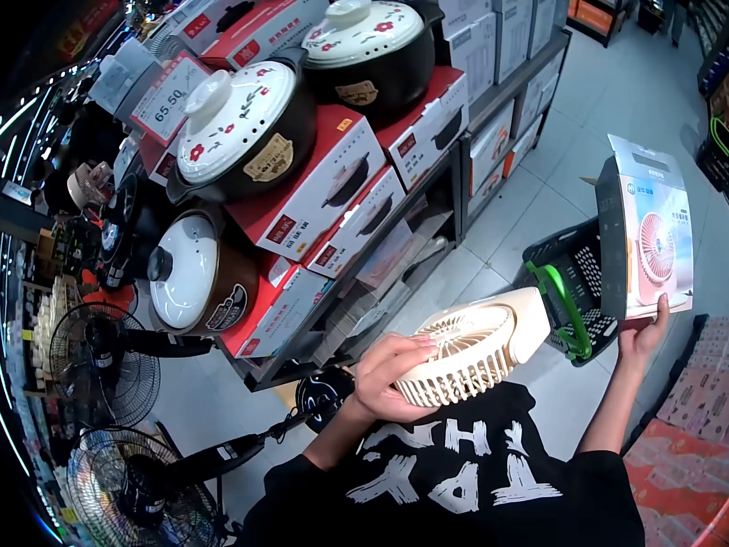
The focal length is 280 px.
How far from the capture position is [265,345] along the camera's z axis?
558 millimetres

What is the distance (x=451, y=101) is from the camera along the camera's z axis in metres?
0.446

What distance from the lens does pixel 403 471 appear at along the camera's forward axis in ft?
0.757

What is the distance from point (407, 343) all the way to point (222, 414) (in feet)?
7.779

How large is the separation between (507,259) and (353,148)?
1.214m

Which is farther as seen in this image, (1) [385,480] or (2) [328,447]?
(2) [328,447]

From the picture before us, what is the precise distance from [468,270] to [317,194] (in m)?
1.150

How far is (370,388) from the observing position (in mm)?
269

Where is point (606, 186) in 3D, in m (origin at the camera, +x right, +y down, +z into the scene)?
(0.376, -0.142, 0.304)

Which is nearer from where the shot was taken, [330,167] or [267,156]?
[267,156]

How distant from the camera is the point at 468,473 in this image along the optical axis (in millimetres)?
227

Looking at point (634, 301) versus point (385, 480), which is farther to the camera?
point (634, 301)

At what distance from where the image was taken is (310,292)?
0.560m

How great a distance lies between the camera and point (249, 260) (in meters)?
0.465

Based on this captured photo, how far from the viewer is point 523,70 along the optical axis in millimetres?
554

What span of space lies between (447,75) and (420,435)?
588 millimetres

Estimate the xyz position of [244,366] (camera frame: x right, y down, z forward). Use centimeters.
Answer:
(-31.2, 23.4, 64.7)

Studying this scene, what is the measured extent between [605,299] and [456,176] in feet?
1.706

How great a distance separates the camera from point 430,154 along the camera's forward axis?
531 millimetres

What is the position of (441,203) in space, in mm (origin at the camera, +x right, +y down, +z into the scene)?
(264, -243, 931)

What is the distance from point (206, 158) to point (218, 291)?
0.665 feet
